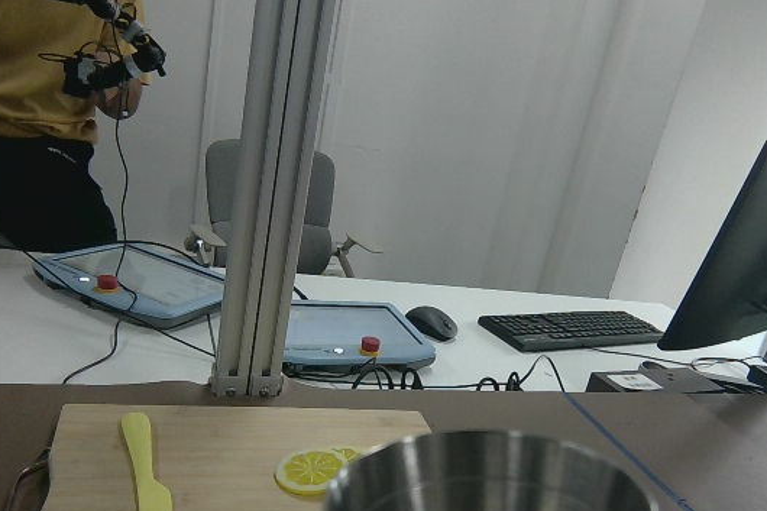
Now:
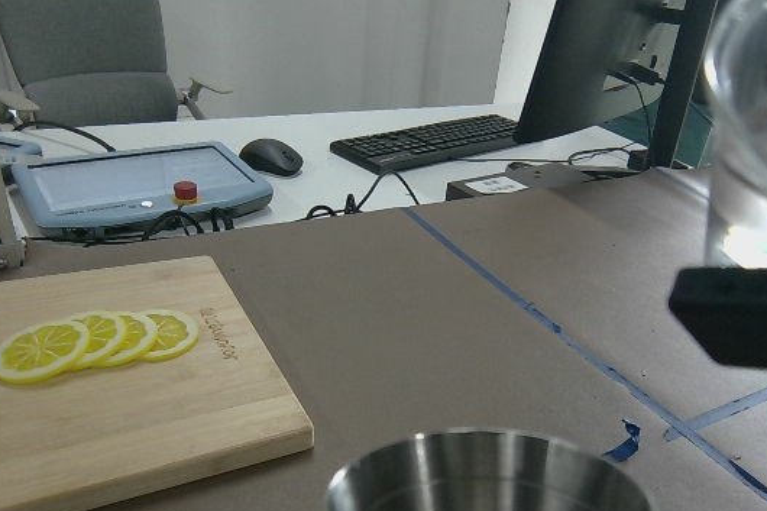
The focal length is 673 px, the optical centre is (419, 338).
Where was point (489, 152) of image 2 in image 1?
[618, 346]
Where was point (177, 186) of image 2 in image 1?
[364, 339]
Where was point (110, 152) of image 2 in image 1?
[305, 300]
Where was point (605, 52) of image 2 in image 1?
[749, 282]
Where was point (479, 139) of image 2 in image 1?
[610, 332]
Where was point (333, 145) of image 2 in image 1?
[482, 319]
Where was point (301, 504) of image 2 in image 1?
out of view
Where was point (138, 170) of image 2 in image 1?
[328, 319]
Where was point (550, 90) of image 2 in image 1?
[697, 311]
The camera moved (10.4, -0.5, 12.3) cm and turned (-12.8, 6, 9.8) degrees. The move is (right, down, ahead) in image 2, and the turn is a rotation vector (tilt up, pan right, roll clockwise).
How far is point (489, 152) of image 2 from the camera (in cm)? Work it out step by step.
In image 1: (618, 346)
Lens distortion: small
With the camera's turn undone = (618, 346) rotated by (12.8, -6, -9.8) degrees = (533, 167)
Parallax in x = 533 - 489 = 44 px
Pixels from centre = 533 - 419 = 114 px
Depth = (focal length * move right - pixels from centre * move ahead) / parallax = (673 * 10.4 - 114 * 12.3) / 44 = (6999.2 - 1402.2) / 44 = 5597 / 44 = 127.2 cm
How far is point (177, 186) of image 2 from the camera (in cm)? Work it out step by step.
In image 1: (364, 339)
Lens distortion: small
With the camera's turn undone = (364, 339) rotated by (12.8, -6, -9.8) degrees = (278, 202)
Parallax in x = 278 - 177 = 101 px
Pixels from centre = 278 - 419 = -141 px
Depth = (focal length * move right - pixels from centre * move ahead) / parallax = (673 * 10.4 - (-141) * 12.3) / 101 = (6999.2 - (-1734.3)) / 101 = 8733.5 / 101 = 86.5 cm
